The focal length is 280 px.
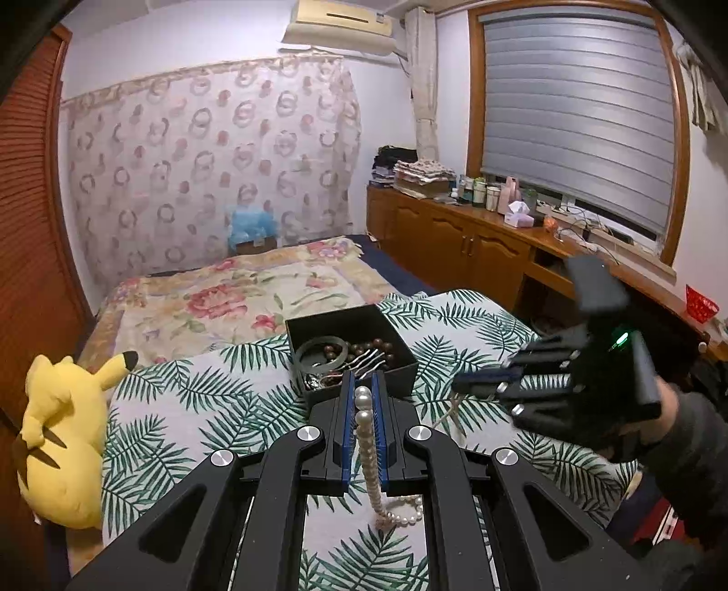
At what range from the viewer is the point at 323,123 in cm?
177.8

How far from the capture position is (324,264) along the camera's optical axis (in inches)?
53.24

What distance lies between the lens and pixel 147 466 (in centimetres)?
20.6

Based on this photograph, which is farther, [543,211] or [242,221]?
[242,221]

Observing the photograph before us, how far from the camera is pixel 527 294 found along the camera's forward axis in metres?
1.288

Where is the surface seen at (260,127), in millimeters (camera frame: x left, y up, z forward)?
(745, 1304, 1601)

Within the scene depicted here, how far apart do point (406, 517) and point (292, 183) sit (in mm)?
2158

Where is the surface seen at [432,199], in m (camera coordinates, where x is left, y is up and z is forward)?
(-0.455, 0.732, 1.721)

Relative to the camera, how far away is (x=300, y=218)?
208.6cm

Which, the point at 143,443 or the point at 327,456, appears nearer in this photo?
the point at 327,456

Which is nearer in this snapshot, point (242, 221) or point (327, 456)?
point (327, 456)

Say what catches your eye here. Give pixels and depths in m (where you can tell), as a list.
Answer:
- box (351, 328): 0.396 m
- pearls (369, 450)

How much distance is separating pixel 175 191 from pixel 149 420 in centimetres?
189.2

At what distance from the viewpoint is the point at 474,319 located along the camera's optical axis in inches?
18.52

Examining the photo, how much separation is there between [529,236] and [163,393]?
4.736 ft

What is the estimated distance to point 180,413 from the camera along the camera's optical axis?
27.6cm

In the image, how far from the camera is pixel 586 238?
1.121m

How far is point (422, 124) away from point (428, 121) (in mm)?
56
